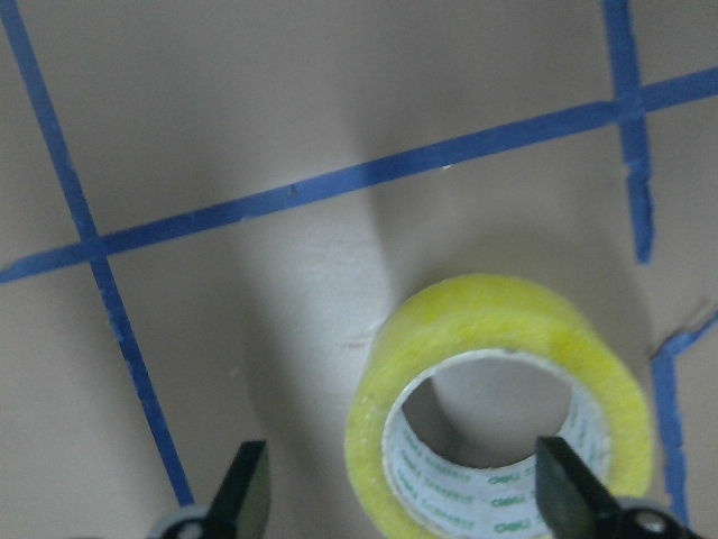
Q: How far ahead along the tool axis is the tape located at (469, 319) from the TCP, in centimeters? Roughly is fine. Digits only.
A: 2
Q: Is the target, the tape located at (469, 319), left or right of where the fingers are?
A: right
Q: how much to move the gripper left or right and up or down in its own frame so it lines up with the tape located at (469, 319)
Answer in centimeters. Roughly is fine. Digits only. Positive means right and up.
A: (2, 4)
